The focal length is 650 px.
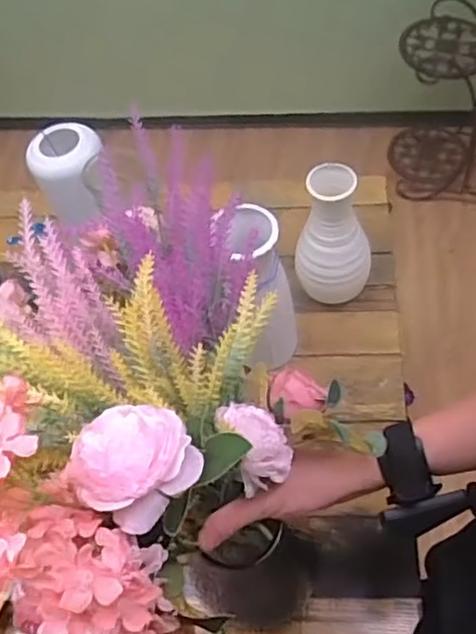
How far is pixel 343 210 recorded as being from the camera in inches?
31.10

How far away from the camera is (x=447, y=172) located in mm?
1997

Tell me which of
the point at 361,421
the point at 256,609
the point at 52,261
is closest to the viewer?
the point at 52,261

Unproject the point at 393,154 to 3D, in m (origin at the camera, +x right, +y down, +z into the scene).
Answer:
(0.491, -0.514, 2.037)

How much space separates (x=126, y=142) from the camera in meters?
2.334

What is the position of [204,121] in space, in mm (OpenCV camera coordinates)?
(-108, -640, 2166)

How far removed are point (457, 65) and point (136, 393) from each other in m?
1.440

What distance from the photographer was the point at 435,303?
175.2 centimetres

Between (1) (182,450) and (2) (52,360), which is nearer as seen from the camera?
(1) (182,450)

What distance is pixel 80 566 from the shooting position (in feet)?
1.079

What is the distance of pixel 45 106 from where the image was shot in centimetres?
232.6

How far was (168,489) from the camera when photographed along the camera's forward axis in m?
0.349

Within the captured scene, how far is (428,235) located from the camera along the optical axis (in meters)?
1.894

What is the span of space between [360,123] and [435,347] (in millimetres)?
917

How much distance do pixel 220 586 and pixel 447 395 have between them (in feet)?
3.927

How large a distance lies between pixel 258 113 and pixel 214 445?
6.460ft

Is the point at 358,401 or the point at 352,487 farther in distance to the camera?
the point at 358,401

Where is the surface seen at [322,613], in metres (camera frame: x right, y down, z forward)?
(0.091, 0.320, 0.686)

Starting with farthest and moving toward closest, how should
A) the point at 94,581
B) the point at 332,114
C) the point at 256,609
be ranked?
the point at 332,114, the point at 256,609, the point at 94,581

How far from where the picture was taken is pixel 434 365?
1.631 meters

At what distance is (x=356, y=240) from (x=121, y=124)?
1.619 m

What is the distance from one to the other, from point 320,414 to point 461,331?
134.8 cm
